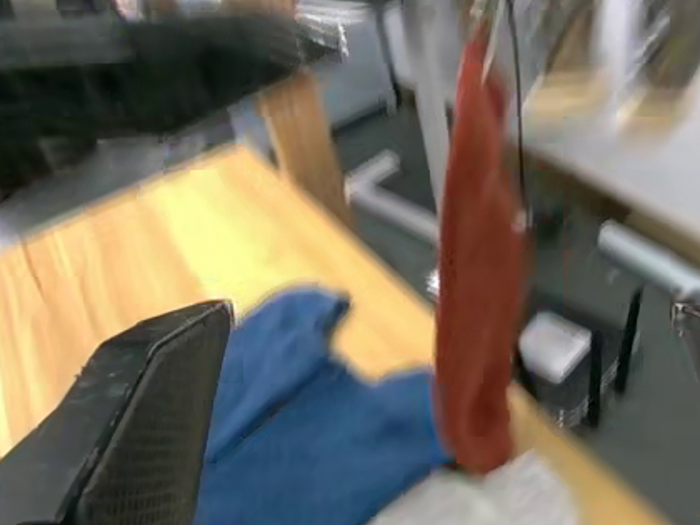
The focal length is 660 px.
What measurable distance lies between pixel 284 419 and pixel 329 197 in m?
0.31

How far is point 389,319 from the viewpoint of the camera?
1.336ft

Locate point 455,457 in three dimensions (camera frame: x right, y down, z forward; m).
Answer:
(0.050, 0.092, 0.308)

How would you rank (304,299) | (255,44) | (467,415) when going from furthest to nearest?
(304,299) → (467,415) → (255,44)

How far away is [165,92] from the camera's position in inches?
5.61

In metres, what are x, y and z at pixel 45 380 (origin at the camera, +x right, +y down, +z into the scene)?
(-0.200, 0.078, 0.447)

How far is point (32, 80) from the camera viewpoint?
13.7 centimetres

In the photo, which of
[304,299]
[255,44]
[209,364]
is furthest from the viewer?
[304,299]

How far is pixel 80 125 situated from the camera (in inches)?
5.83

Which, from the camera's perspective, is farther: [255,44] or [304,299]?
[304,299]

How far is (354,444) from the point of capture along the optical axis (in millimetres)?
333

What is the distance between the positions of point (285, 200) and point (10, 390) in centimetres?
23.6

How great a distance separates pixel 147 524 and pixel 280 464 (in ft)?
0.89

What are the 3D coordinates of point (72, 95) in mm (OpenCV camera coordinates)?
(-59, -35, 141)

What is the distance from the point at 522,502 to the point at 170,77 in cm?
23.8

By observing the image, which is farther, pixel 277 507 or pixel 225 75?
pixel 277 507

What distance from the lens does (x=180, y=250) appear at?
524mm

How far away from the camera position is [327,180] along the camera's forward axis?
61.8 centimetres

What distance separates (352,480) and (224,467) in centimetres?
6.9

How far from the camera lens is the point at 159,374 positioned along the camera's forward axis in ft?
0.26

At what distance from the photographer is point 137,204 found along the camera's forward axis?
1.956 ft

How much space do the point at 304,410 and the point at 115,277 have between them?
0.772ft

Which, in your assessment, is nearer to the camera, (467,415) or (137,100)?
(137,100)
